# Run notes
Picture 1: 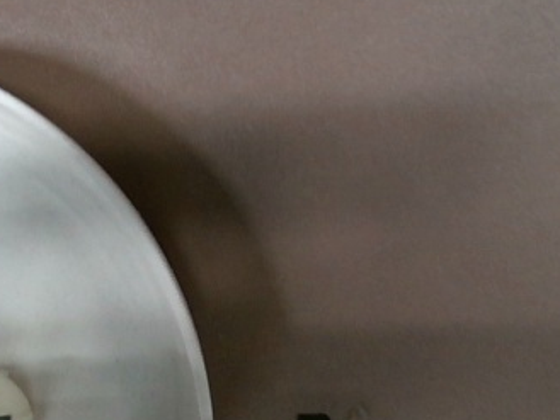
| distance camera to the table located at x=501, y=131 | 15.9 cm |
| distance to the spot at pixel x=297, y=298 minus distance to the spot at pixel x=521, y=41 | 2.4 cm |
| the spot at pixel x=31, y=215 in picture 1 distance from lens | 18.7 cm |
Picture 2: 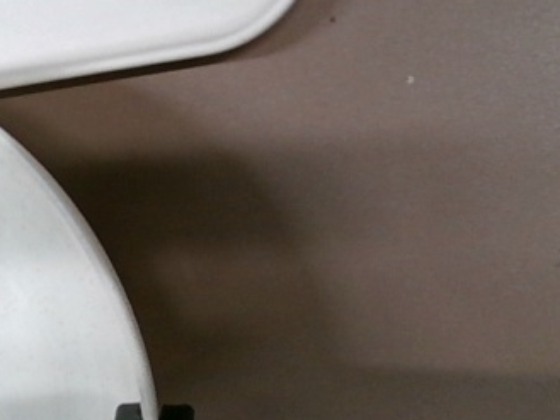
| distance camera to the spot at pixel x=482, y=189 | 17.7 cm |
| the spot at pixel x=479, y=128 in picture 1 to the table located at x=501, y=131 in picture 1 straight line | 0.5 cm |
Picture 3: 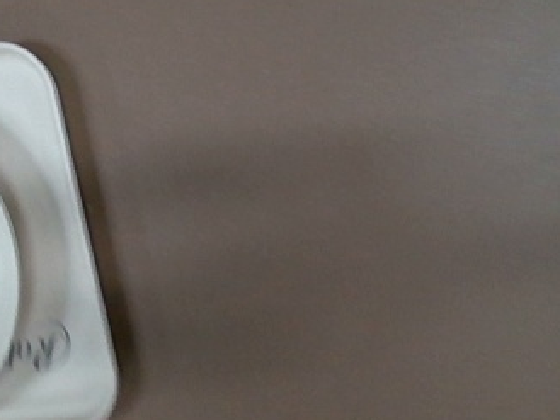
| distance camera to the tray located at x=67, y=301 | 35.4 cm |
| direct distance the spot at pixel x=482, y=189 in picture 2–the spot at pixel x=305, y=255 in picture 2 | 5.0 cm |
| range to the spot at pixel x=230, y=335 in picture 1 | 18.5 cm |
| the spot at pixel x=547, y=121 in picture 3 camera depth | 31.0 cm |
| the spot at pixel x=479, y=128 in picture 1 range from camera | 16.0 cm |
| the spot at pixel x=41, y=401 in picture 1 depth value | 20.2 cm |
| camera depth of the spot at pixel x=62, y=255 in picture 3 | 35.1 cm |
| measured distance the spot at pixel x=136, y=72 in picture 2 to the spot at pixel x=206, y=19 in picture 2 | 2.8 cm |
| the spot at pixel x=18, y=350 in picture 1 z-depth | 20.0 cm |
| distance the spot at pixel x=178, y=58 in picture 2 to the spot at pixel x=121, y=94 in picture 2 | 2.4 cm |
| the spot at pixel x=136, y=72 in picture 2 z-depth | 19.6 cm |
